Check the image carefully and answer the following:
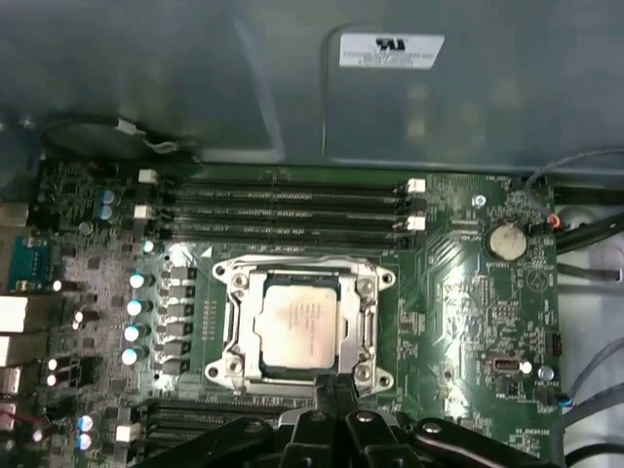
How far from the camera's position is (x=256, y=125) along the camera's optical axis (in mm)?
180

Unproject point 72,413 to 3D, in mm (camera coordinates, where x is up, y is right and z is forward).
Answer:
(-97, -131, 211)

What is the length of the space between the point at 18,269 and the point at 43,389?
0.224 ft

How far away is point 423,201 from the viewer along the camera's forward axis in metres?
0.21

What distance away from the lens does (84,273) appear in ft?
0.73

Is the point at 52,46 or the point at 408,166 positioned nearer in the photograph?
the point at 52,46

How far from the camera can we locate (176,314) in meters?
0.21

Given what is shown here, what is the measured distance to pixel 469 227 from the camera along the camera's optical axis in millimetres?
221

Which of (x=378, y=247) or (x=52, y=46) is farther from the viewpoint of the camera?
(x=378, y=247)

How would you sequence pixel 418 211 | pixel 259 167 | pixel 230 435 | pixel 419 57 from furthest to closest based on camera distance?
pixel 259 167 > pixel 418 211 > pixel 419 57 > pixel 230 435

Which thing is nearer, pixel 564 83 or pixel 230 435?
pixel 230 435

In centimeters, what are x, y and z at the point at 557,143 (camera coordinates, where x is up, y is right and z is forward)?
(4.5, 11.8, 18.2)

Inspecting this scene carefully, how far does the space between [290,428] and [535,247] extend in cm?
18.2

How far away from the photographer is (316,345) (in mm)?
206

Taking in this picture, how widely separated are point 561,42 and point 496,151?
8.9 centimetres

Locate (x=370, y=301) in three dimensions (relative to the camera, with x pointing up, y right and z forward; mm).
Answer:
(-35, 33, 211)

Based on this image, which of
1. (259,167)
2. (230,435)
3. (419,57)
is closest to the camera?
(230,435)

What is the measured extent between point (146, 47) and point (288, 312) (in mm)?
139

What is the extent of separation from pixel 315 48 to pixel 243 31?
0.02m

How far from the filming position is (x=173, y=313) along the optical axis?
0.21 m

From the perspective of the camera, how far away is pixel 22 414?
0.666 feet

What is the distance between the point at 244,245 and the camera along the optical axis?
22.2 centimetres

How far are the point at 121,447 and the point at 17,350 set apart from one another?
0.07 m
